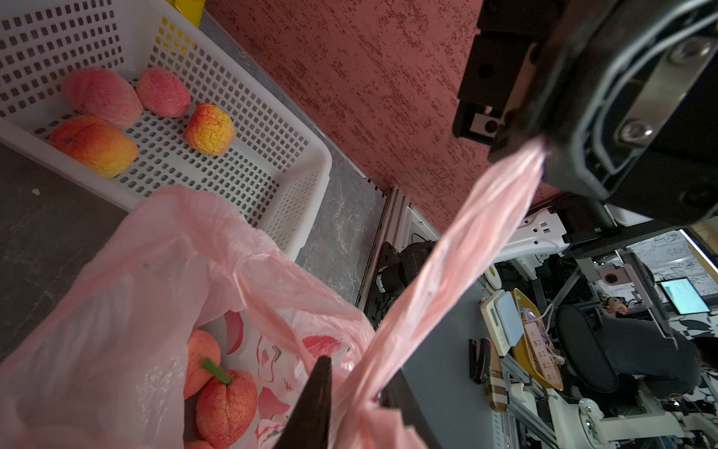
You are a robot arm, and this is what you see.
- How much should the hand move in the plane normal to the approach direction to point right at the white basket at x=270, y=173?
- Left by 16.1 cm / down by 4.9 cm.
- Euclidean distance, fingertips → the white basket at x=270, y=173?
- 43.3 cm.
